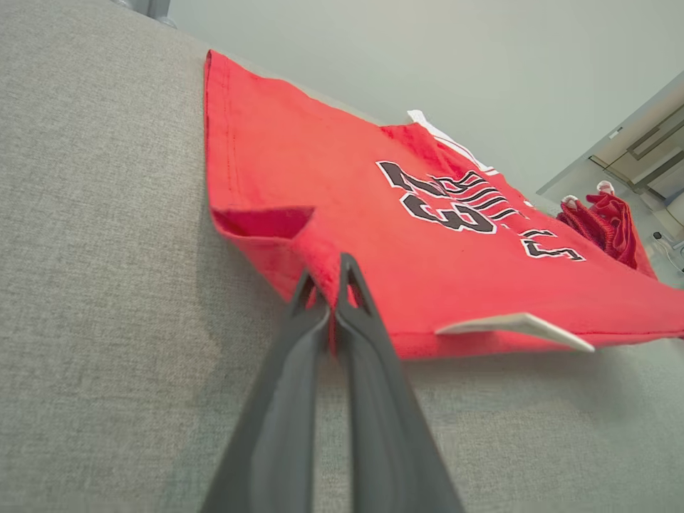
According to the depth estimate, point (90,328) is 13cm from the camera.
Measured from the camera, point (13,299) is 12cm away.
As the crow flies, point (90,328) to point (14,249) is 4cm.
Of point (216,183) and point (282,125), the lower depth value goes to point (216,183).
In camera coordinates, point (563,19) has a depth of 59cm.
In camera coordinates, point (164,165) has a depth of 18cm.
